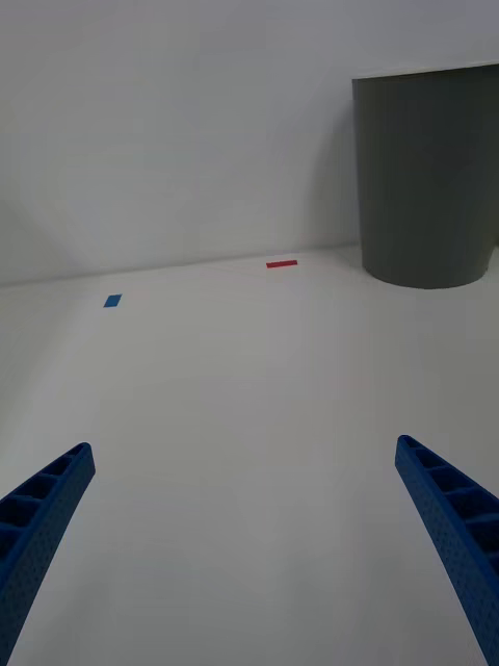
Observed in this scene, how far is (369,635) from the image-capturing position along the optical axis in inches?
7.78

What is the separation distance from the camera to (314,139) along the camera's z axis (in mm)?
567

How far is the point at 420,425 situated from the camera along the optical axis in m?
0.31

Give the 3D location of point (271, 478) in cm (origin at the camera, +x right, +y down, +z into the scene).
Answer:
(1.7, 9.9, 28.2)

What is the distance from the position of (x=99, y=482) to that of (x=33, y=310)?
353mm

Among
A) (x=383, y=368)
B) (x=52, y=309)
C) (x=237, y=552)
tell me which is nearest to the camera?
(x=237, y=552)

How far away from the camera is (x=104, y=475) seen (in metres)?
0.30

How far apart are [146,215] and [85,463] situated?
1.691ft

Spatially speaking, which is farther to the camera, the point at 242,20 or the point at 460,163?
the point at 242,20

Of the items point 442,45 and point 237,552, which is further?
point 442,45

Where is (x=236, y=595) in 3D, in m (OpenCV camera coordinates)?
(-0.006, 0.141, 0.219)

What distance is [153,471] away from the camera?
0.30m

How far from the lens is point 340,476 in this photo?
0.28 meters

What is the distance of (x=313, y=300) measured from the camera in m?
0.50

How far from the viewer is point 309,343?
42.3 centimetres

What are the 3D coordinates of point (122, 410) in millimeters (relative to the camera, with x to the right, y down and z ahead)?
(-111, 66, 360)

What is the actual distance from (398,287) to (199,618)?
0.42m

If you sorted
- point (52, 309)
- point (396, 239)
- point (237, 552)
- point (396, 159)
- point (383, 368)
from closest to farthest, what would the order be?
point (237, 552) → point (383, 368) → point (396, 159) → point (396, 239) → point (52, 309)

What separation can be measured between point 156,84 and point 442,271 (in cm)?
42.8

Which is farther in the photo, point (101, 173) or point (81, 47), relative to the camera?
point (101, 173)

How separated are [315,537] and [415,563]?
0.06 meters

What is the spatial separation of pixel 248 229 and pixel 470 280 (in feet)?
1.04

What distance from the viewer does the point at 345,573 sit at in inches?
8.79
